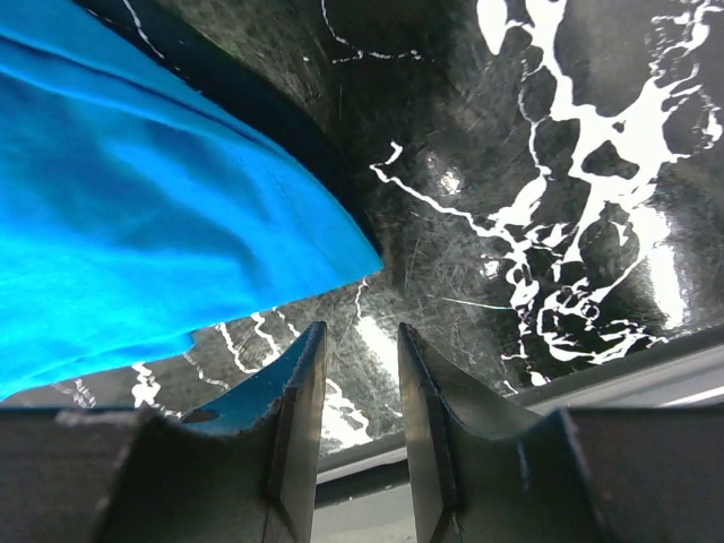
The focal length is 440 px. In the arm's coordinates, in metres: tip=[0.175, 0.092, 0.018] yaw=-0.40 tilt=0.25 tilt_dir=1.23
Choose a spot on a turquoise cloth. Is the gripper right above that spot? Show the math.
Turquoise cloth: pixel (156, 221)
Going straight down, the gripper lands at: (362, 311)
Gap right in the image ≈ -0.056 m
Gap up in the image ≈ 0.045 m
Image right, in the arm's axes = (cos(yaw), sin(yaw)) = (cos(-0.40), sin(-0.40)) = (0.921, -0.389)
Image up, in the arm's axes = (-sin(yaw), cos(yaw)) = (0.389, 0.921)
Move = gap right × image right + gap up × image up = -0.056 × (0.921, -0.389) + 0.045 × (0.389, 0.921) = (-0.034, 0.063) m
Target = tip + move = (0.175, 0.092) + (-0.034, 0.063) = (0.141, 0.155) m
Distance to move = √((-0.034)² + 0.063²) = 0.072 m
Lined up (within 0.02 m)? 0.072 ≥ 0.02, so no
